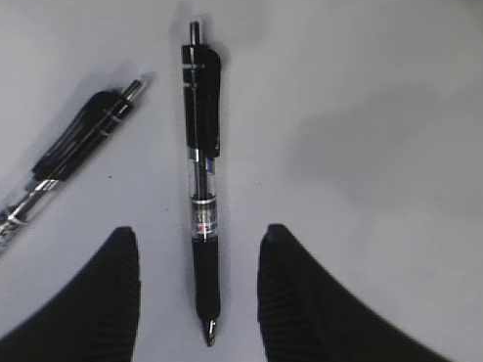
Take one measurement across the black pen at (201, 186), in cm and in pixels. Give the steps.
Actual size ≈ 12.3 cm
Edges: (201, 43), (201, 322)
Size in the image = 322 − 43 = 279 px
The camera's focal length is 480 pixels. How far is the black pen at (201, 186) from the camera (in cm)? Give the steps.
Depth = focal length × actual size / size in the image = 480 × 12.3 / 279 = 21.2 cm
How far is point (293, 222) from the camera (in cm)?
22.0
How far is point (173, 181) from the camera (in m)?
0.21
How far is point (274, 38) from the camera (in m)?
0.20
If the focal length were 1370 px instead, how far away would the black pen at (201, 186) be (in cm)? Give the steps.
Depth = focal length × actual size / size in the image = 1370 × 12.3 / 279 = 60.4 cm
